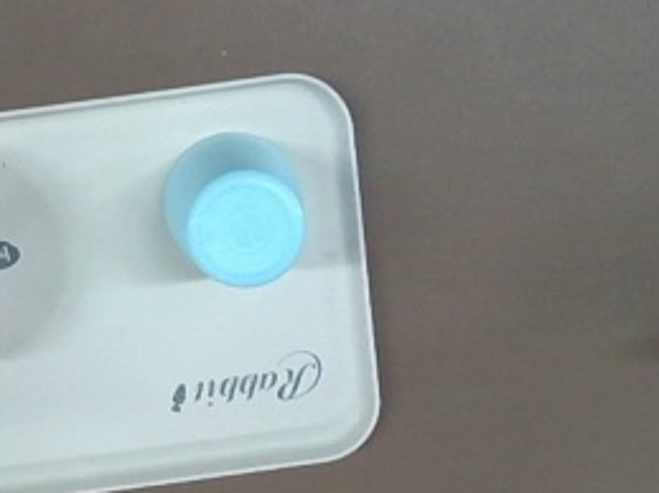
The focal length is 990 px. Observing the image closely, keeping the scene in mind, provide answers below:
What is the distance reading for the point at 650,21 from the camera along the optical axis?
56.7cm

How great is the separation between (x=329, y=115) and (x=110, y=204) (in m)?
0.128

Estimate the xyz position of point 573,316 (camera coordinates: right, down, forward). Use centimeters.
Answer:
(13.5, 3.9, 59.5)

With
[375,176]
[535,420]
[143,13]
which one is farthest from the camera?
[535,420]

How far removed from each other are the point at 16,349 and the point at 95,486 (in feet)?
0.304

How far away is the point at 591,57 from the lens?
22.23 inches

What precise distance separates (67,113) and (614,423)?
362 mm

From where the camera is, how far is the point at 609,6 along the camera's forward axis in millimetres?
561

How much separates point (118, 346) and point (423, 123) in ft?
0.687

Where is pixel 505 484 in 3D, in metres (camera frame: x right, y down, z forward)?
(0.099, 0.138, 0.609)

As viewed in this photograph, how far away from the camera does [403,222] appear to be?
0.564 m

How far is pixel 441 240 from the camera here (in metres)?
0.571

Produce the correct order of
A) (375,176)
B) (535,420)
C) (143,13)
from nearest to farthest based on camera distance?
1. (143,13)
2. (375,176)
3. (535,420)

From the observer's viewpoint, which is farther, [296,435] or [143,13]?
[296,435]

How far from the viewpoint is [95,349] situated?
54.4cm

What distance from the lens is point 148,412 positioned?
21.92 inches

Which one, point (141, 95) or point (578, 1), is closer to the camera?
point (141, 95)

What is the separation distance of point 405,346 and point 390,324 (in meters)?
0.016

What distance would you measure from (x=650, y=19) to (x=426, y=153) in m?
0.140

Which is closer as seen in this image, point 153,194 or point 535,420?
point 153,194

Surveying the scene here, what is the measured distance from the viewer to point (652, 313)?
1.980ft

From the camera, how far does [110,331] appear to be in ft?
1.783

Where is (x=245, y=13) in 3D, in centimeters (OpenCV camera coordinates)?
(-4.5, -12.5, 52.3)
